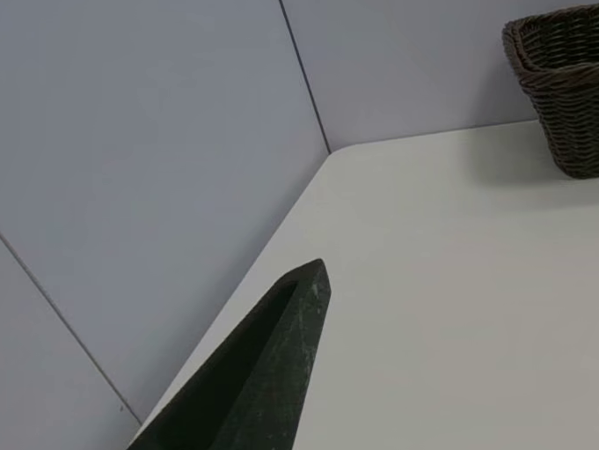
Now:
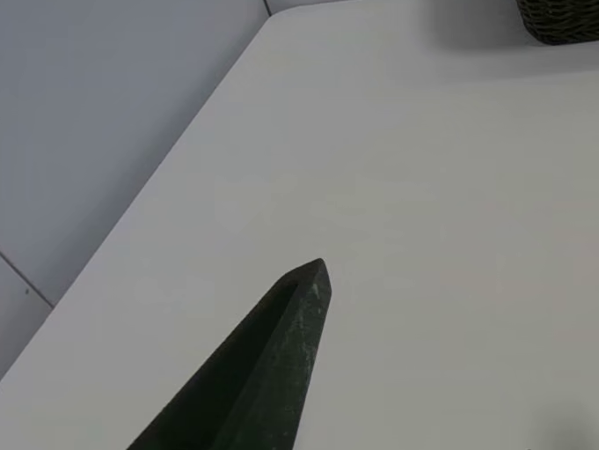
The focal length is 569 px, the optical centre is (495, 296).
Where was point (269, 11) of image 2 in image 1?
[329, 149]
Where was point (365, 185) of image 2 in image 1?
[413, 310]
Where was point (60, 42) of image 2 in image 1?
[164, 194]
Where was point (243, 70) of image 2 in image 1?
[305, 203]
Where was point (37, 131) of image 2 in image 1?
[140, 268]
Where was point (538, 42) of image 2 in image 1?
[567, 176]
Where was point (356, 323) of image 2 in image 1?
[407, 441]
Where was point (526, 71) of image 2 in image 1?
[556, 203]
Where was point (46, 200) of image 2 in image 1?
[140, 326]
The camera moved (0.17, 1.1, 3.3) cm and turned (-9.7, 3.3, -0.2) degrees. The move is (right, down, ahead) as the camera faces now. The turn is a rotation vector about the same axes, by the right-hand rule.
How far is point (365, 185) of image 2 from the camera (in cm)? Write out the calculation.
Match in image 1: (413, 310)
Lens distortion: small
With the camera's turn undone = (413, 310) rotated by (9.7, -3.3, 0.2) degrees = (378, 212)
Shift in y = 212 − 185 = 27 px
Pixels from centre = 212 − 296 = -84 px
Depth = (focal length × move down − pixels from centre × move ahead) ÷ shift = (569 × 1.1 − (-84) × 3.3) ÷ 27 = (625.9 − (-277.2)) ÷ 27 = 903.1 ÷ 27 = 33.4 cm
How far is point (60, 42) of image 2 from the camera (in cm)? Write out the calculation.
Match in image 1: (164, 194)
Lens distortion: too large to triangulate
Estimated depth ≈ 31.3 cm
